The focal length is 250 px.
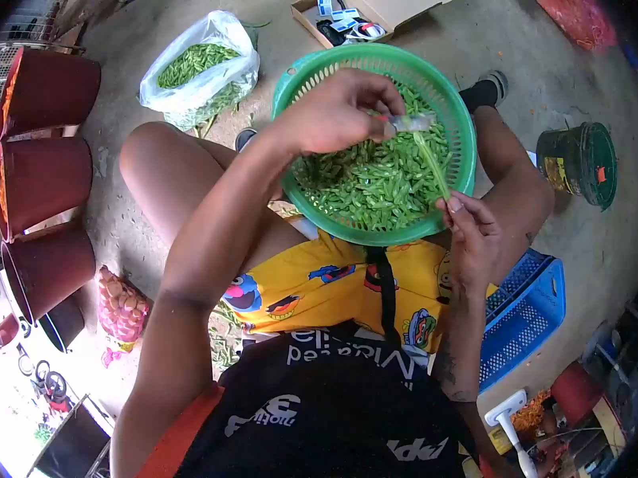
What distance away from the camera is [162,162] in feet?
0.911

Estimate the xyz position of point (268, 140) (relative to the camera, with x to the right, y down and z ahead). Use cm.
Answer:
(-4.5, -9.0, 20.7)

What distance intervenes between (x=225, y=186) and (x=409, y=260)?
0.323 metres

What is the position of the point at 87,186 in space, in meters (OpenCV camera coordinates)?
(-1.185, -0.282, 0.813)

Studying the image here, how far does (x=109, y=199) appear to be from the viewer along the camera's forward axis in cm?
80.0

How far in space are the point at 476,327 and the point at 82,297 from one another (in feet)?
6.472

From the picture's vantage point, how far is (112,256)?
0.890 m

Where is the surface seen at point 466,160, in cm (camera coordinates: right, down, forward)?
(23.3, -12.4, 32.2)

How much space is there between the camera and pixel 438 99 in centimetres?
33.0

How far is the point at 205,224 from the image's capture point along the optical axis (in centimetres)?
23.6

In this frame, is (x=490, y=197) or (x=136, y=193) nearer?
(x=136, y=193)

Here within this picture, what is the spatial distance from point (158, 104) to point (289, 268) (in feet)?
2.088

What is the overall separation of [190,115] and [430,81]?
0.657m

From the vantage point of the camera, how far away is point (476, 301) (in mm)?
262

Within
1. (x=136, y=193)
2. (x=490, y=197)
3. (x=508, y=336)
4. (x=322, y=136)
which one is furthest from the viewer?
(x=508, y=336)

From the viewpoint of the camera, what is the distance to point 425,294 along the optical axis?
0.371 metres

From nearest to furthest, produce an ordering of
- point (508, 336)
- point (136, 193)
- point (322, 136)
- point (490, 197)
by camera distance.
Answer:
point (322, 136) < point (136, 193) < point (490, 197) < point (508, 336)

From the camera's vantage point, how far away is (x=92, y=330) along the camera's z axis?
3.653 ft

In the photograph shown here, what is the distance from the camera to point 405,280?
1.301 ft

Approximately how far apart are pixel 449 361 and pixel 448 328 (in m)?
0.056

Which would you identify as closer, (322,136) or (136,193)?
(322,136)

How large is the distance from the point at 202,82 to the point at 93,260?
1.164 meters
